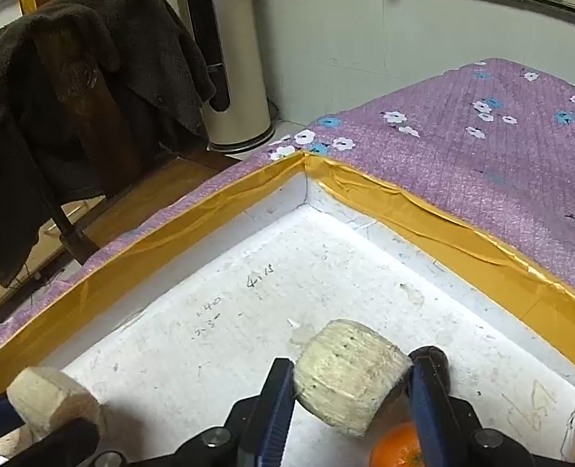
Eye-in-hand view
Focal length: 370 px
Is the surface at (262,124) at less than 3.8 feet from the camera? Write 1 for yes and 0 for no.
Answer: 0
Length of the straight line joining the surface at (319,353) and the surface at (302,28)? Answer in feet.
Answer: 5.7 feet
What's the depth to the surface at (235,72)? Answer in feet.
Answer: 5.3 feet
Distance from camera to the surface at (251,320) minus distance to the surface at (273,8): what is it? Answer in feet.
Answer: -4.6 feet
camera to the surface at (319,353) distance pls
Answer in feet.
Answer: 0.3 feet
